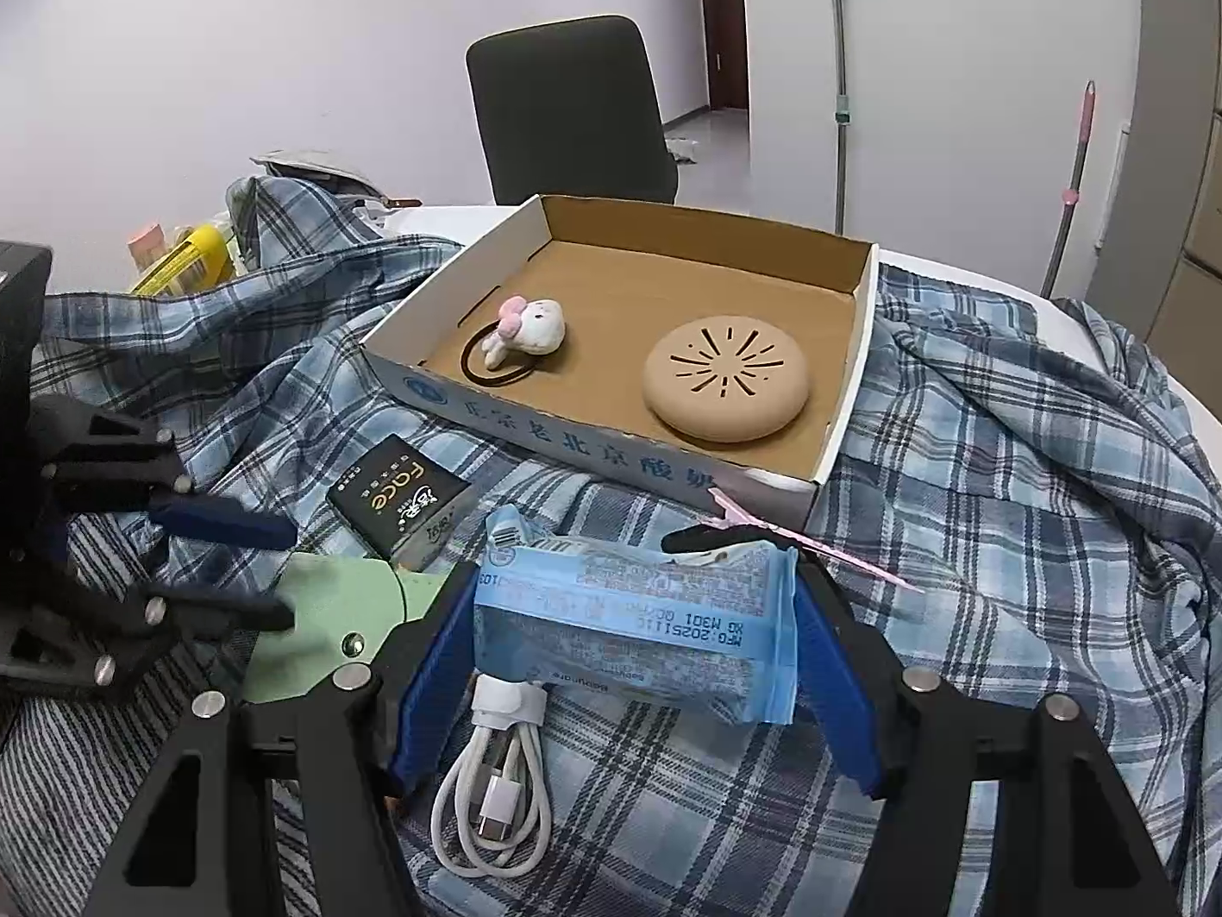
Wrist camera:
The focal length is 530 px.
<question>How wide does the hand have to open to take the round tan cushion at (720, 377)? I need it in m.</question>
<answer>Approximately 0.079 meters</answer>
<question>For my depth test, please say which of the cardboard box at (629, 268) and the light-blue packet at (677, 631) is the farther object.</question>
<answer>The cardboard box</answer>
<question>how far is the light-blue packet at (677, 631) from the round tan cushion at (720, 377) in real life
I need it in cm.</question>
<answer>Approximately 16.8 centimeters</answer>
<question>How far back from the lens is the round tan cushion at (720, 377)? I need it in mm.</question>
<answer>Approximately 250 millimeters</answer>
